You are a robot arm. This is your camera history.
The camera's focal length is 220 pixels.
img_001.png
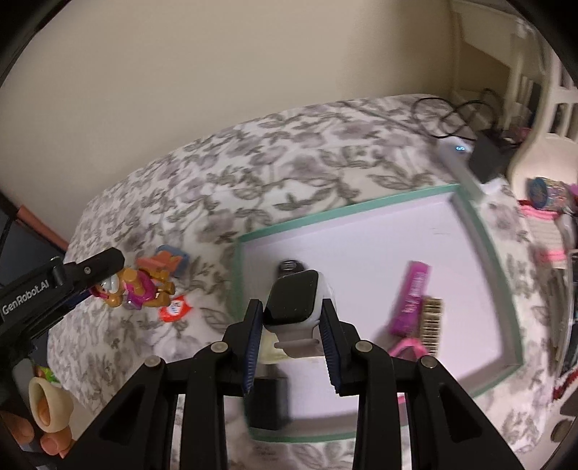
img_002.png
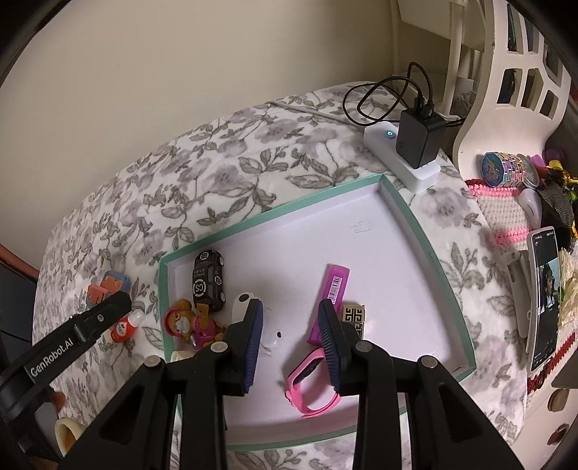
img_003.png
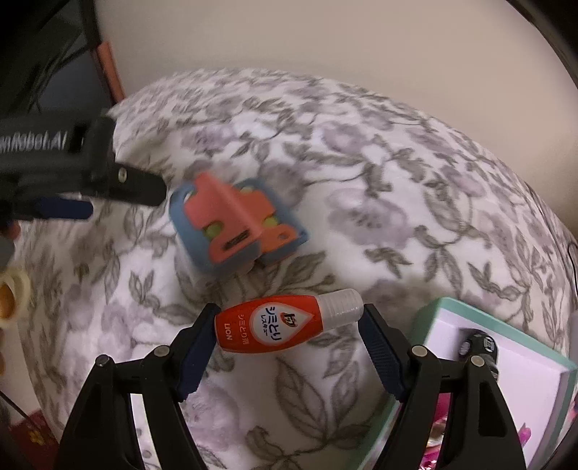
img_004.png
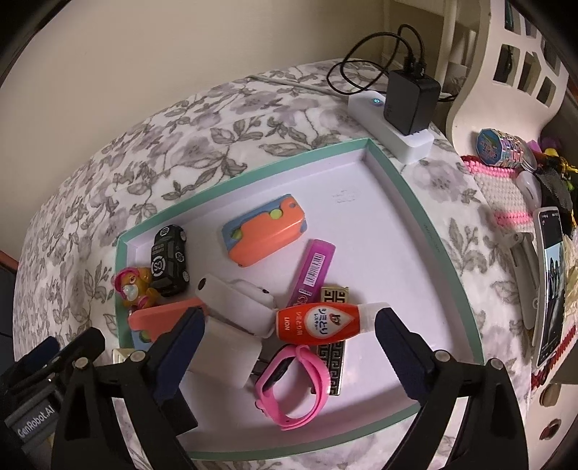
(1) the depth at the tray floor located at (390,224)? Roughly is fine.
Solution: 7 in, roughly.
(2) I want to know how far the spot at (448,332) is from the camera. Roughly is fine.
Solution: Somewhere near 6 in.
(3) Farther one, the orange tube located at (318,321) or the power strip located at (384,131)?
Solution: The power strip is more distant.
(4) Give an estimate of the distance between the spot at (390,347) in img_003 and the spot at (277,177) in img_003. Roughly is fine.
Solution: The distance is about 7 in.
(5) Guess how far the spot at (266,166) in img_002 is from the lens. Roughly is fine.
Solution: Roughly 12 in.
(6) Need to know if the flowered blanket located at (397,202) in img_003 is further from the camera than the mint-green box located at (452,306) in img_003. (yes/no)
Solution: Yes.
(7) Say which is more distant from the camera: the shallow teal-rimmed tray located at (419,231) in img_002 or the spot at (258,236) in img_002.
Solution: The spot at (258,236) in img_002 is further away.
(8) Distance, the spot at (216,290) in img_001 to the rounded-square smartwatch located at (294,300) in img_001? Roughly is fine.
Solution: Estimated: 7 in.
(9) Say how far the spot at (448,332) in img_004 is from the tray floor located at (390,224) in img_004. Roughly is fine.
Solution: 4 in
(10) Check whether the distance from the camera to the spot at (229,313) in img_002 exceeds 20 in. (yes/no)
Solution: No.
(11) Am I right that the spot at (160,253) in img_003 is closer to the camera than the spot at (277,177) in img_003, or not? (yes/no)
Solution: Yes.
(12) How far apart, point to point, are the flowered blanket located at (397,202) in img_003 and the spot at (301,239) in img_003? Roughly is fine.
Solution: Somewhere around 4 in.
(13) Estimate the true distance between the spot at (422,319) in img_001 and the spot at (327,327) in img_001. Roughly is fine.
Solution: Looks like 6 in.
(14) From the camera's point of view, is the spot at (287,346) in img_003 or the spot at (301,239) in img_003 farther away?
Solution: It would be the spot at (301,239) in img_003.
